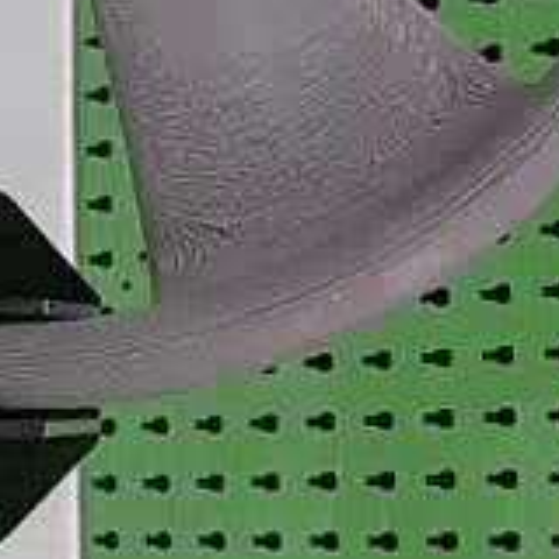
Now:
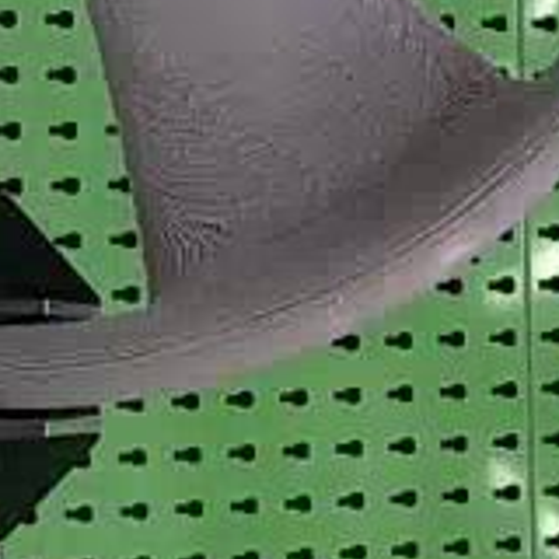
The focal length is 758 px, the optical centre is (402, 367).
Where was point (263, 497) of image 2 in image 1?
[345, 532]
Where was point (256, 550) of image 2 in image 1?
out of view
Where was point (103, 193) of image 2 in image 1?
hidden
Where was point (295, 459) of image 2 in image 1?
[380, 490]
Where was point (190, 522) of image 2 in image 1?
[268, 555]
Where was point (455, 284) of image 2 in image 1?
out of view
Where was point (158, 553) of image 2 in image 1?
out of view
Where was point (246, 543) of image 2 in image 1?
out of view
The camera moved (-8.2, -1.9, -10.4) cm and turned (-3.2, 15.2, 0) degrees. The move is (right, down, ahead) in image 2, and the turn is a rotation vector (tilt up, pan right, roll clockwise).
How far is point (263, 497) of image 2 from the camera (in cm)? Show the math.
Same point in image 1: (345, 532)
Lens distortion: small
Without the rotation = (345, 532) rotated by (3.2, -15.2, 0) degrees = (135, 496)
Parallax in x = 135 - 263 = -128 px
Pixels from centre = 135 - 402 = -267 px
Depth = (focal length × move right - pixels from centre × move ahead) / parallax = (758 × (-8.2) - (-267) × (-10.4)) / (-128) = (-6215.6 - 2776.8) / (-128) = -8992.4 / (-128) = 70.3 cm
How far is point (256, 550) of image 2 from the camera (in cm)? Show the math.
Same point in image 1: out of view, so can't triangulate
Depth ≈ 70.3 cm
